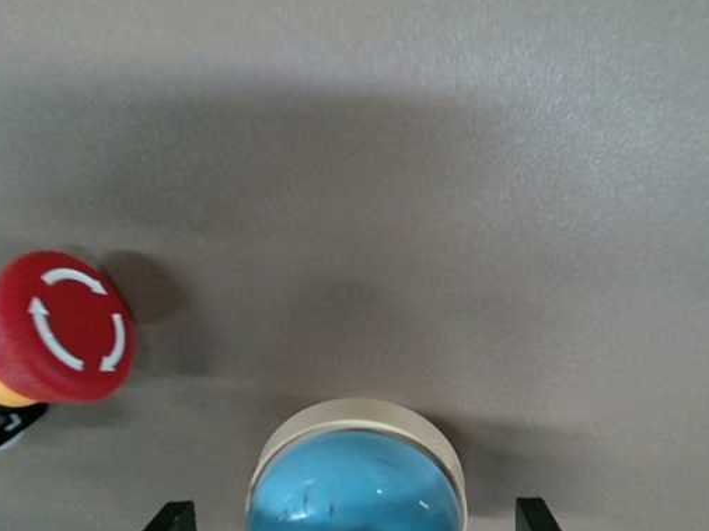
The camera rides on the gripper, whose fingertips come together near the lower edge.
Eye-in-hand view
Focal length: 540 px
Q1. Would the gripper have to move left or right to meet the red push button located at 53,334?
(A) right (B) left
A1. (B)

